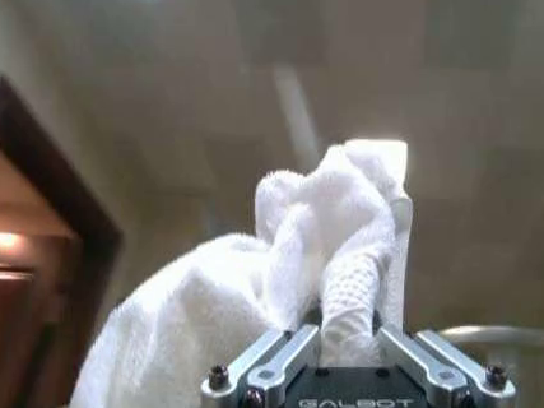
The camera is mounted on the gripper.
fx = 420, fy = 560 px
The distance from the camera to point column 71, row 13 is 1299 millimeters.
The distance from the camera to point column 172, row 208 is 1733 millimeters.
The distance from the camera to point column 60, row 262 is 1567 millimeters.
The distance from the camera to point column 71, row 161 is 1434 millimeters.
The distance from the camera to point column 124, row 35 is 1322 millimeters.
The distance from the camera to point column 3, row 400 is 1361 millimeters.
